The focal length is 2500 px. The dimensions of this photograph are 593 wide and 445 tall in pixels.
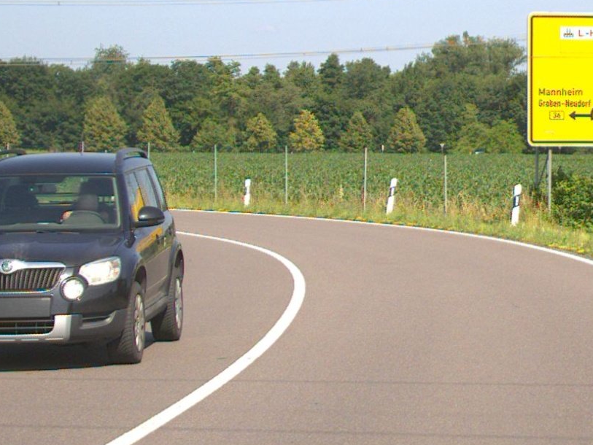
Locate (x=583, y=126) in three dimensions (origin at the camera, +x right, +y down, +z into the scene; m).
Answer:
(5.68, -1.88, 49.37)

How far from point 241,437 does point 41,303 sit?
19.3ft

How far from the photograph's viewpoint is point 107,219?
20.4 metres

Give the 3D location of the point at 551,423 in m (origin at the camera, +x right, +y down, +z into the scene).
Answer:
(1.48, 1.16, 14.45)

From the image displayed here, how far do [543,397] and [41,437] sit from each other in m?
3.58

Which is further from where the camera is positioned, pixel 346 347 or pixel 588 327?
pixel 588 327

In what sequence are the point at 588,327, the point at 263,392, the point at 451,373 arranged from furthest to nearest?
the point at 588,327, the point at 451,373, the point at 263,392

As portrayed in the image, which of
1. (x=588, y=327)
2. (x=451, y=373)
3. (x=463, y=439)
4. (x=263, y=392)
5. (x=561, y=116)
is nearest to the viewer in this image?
(x=463, y=439)

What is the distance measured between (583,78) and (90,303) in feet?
101

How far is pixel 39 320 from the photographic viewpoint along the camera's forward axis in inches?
773

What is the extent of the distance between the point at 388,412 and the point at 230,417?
0.94 m

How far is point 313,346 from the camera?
20499mm

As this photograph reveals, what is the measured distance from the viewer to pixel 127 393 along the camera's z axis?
1653cm

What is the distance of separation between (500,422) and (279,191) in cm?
5595

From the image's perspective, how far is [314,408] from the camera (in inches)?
606

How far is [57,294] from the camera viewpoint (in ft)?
64.4

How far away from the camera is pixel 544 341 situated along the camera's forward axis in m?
20.7

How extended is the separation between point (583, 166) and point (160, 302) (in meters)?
31.1

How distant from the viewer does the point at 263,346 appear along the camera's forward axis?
2051cm

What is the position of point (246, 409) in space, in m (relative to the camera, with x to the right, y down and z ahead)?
(-0.31, 1.14, 15.41)

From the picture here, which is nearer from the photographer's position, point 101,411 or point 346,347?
point 101,411

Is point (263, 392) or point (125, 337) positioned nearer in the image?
point (263, 392)

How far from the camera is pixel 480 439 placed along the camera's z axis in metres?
13.6
